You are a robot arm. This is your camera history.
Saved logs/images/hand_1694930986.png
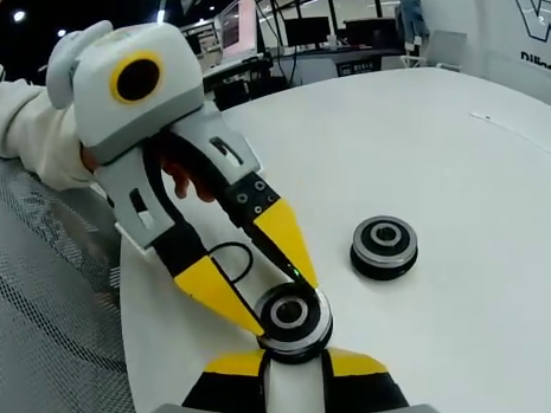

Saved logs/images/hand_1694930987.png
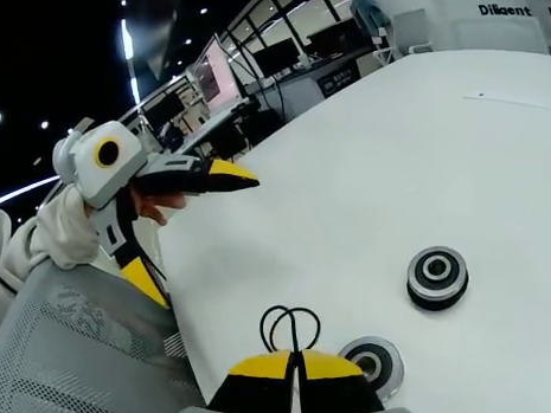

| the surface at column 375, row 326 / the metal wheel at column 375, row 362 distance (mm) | 38 |
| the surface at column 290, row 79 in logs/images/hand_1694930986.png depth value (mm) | 2321 |
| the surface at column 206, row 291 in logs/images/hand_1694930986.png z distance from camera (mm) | 107 |
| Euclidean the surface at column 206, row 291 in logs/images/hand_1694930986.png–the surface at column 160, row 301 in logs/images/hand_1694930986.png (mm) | 86 |
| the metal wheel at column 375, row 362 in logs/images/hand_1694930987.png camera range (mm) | 110 |
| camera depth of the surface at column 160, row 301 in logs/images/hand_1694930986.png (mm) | 165 |
